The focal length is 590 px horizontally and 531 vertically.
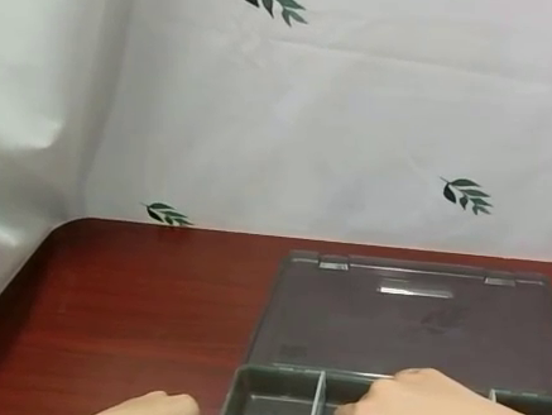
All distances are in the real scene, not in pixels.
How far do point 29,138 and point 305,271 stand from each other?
29.9cm

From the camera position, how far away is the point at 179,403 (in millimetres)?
400

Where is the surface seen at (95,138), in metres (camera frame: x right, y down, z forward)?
(-0.182, -0.074, 0.666)

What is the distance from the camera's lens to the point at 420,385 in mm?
343

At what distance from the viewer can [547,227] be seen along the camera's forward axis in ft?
1.99

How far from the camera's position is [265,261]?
27.33 inches

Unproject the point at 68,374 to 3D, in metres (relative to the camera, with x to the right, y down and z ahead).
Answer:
(-0.195, 0.175, 0.567)

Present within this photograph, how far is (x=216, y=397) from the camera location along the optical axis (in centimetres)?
53.1

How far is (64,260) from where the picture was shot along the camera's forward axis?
27.59 inches

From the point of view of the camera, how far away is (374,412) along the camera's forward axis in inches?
13.13

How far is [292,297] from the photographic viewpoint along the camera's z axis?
67.0 cm

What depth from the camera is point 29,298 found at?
0.65 meters

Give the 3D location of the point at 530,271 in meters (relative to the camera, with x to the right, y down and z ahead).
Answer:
(0.289, 0.076, 0.634)

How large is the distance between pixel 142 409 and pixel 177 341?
217 millimetres
